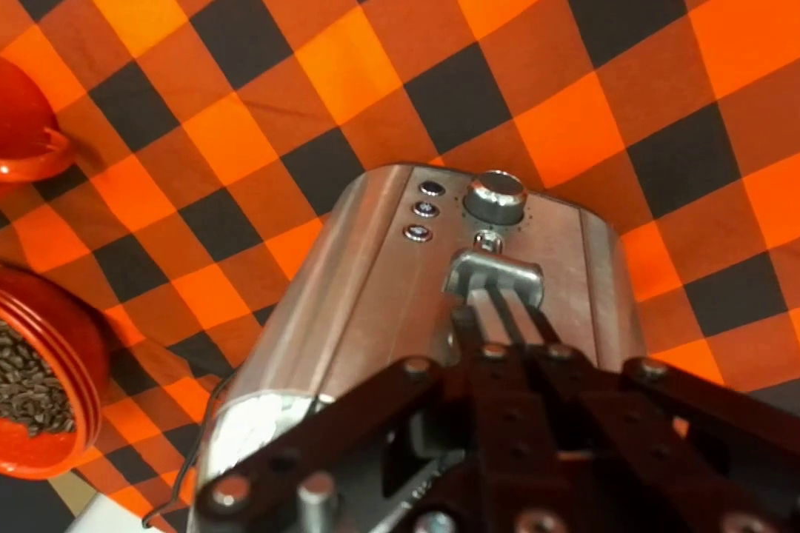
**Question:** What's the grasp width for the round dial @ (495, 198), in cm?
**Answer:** 2.5

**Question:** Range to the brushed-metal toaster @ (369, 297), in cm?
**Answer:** 19.1

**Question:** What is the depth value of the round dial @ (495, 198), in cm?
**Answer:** 22.8

